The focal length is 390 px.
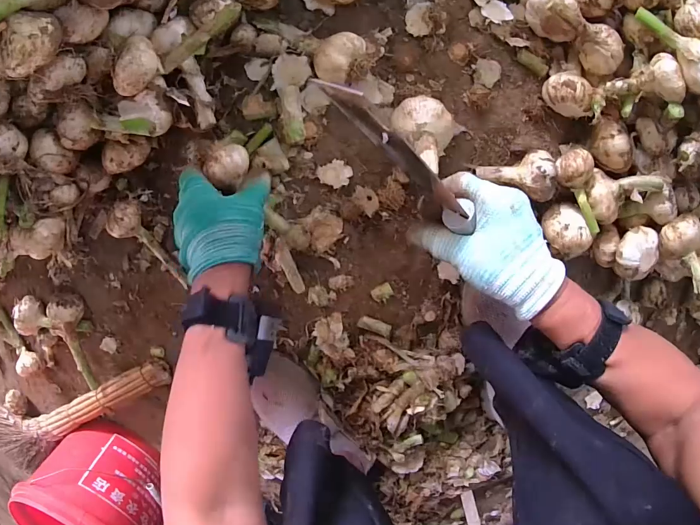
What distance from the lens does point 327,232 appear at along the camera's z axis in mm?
389

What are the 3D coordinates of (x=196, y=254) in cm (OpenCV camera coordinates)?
(-12.3, -0.6, 29.6)

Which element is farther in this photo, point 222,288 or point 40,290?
point 40,290

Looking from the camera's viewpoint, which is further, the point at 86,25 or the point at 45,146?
the point at 45,146

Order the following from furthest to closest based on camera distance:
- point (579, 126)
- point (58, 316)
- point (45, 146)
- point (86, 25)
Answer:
point (58, 316) → point (579, 126) → point (45, 146) → point (86, 25)

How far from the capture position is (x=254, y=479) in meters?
0.255

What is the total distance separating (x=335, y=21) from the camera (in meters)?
0.320

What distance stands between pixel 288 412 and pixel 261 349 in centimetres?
14.6

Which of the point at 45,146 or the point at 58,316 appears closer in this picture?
the point at 45,146

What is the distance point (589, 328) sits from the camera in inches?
9.09

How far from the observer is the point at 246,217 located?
1.007 ft

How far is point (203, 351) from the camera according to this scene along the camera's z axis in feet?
0.856

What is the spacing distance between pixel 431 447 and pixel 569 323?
1.164 feet

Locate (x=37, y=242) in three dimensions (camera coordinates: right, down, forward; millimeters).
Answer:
(-325, -17, 309)

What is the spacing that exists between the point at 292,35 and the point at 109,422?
2.111 ft

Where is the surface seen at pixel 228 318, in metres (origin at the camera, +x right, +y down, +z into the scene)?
(-0.088, 0.042, 0.274)

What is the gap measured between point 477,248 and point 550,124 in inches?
8.57

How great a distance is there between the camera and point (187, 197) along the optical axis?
0.300 metres

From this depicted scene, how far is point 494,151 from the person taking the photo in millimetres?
375

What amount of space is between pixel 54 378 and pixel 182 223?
0.490 m

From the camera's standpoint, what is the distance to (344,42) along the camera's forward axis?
0.292 m

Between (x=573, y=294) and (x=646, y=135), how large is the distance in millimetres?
225

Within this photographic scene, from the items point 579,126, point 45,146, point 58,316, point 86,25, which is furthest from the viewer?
point 58,316
